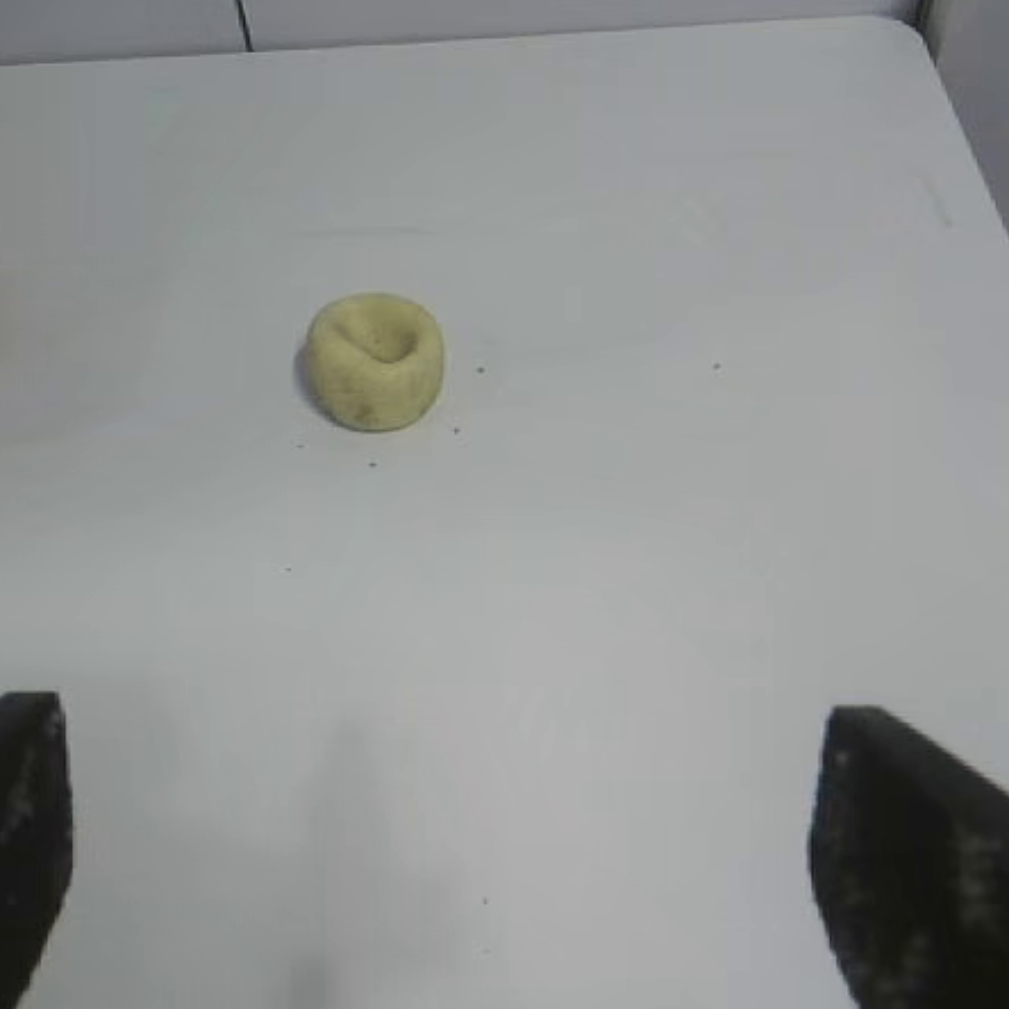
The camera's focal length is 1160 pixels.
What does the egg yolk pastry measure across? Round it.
0.06 metres.

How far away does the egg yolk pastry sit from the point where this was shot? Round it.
0.46 metres.

